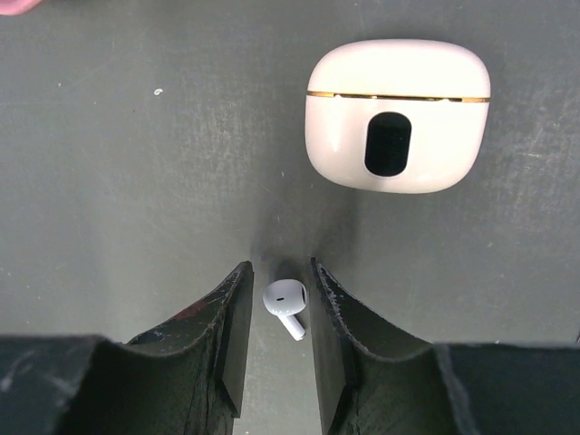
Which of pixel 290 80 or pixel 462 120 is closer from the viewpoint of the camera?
pixel 462 120

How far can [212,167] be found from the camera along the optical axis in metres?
0.15

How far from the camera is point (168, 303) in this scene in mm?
182

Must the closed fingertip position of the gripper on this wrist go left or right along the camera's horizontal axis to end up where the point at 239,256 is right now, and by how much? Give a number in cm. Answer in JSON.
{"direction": "left", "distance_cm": 1.9}

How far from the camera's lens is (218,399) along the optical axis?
7.3cm

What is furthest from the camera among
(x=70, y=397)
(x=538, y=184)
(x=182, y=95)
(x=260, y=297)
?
(x=260, y=297)

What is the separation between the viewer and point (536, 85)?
10.8cm

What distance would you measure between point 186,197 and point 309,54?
0.08 metres

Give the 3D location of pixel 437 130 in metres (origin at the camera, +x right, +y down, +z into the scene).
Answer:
(0.041, -0.025, 0.099)

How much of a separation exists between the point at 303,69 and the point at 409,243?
0.08 meters

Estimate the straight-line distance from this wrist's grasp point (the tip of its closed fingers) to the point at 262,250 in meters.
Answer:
0.01

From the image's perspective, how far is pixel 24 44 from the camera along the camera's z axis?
0.15 metres

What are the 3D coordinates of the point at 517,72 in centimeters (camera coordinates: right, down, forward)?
(7.0, -4.6, 10.8)

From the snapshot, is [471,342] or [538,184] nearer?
[538,184]

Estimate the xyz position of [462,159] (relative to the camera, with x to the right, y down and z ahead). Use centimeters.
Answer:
(5.0, -1.8, 10.3)

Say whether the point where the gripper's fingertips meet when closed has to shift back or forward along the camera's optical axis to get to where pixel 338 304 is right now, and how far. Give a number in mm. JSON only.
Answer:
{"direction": "back", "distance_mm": 53}

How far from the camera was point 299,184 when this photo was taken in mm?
140

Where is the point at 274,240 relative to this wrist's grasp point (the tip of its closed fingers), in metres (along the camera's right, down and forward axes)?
(-0.003, -0.012, 0.003)

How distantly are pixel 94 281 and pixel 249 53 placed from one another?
0.476 feet

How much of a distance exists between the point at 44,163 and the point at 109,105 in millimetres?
52

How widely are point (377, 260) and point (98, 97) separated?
13.6cm

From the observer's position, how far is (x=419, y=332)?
15.0cm

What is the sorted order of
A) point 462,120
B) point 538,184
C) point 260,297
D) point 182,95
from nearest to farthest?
point 462,120 < point 538,184 < point 182,95 < point 260,297

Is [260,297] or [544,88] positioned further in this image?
[260,297]

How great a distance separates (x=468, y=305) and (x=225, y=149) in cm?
11.5

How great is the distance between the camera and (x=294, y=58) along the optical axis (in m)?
0.12

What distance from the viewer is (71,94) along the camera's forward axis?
15.3 centimetres
